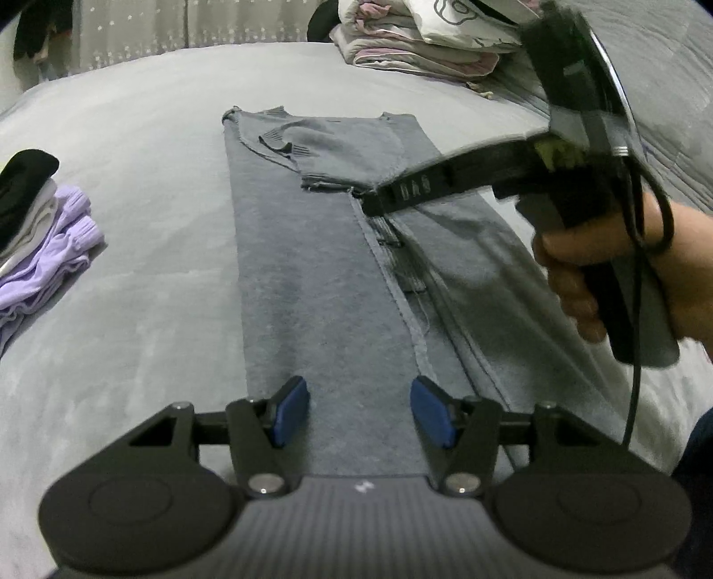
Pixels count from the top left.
From the camera, how far is point column 533, row 105 in m? No need to be exact.
Close to 0.75 meters.

How far is the grey bed at column 134, row 178 from where the picture was taken in m? No need to be exact.
Depth: 0.27 meters.

Give me the depth of the grey knit sweater at column 312, row 276. Use m. No need to be exact.
It's roughly 0.21 meters from the lens.

How far away from the viewer does point column 479, row 356 sit in m? No need to be exact.
Somewhere near 0.19 meters.

What's the depth to point column 576, row 334 in m? No need to be exact.
About 0.22 meters.

